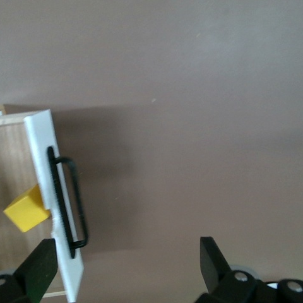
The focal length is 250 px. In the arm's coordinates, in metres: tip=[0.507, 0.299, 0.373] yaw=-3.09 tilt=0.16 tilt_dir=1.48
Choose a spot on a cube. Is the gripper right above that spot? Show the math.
Cube: at (27, 209)
Where the gripper would land: (142, 132)
Error right in the picture ~ -0.182 m
Error up in the picture ~ -0.090 m
Picture right, in the arm's axes = (cos(yaw), sin(yaw)) = (cos(-3.09), sin(-3.09)) = (-0.999, -0.052)
Picture up, in the arm's axes = (-sin(yaw), cos(yaw)) = (0.052, -0.999)
Move = error right * picture right + error up * picture up = -0.182 * (-0.999, -0.052) + (-0.090) * (0.052, -0.999) = (0.177, 0.099) m
Goal = tip + move = (0.507, 0.299) + (0.177, 0.099) = (0.684, 0.398) m
Distance to move = sqrt(0.177**2 + 0.099**2) = 0.203 m
Lined up (within 0.02 m)? 0.203 >= 0.02, so no
